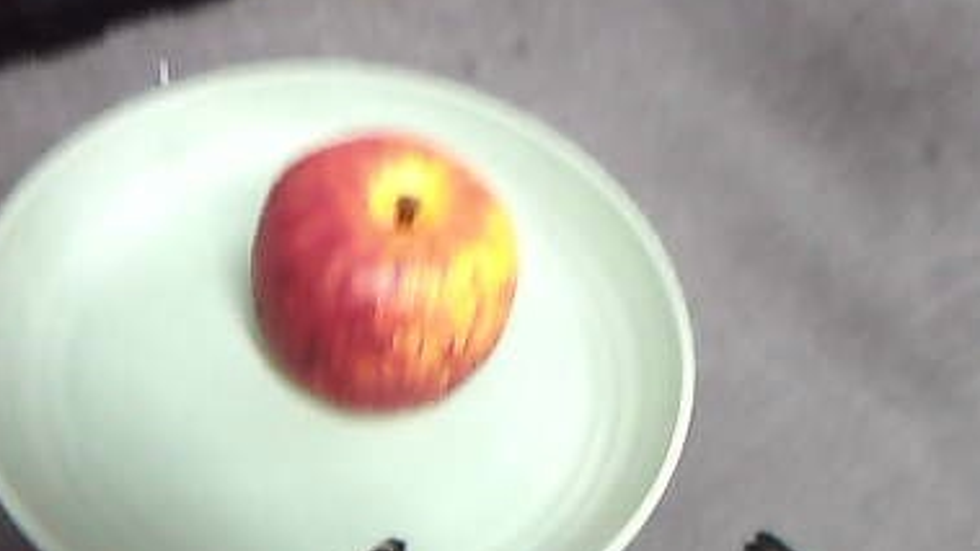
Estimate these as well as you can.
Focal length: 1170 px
Horizontally, relative to the apple, is the green plate @ (x=200, y=492) left or right in the picture?

left

Is the apple narrow enough to grasp if the fingers open to 4 cm?

no

Hey, in this wrist-cam shot, is the apple down or up from the green plate @ (x=200, y=492)?

up

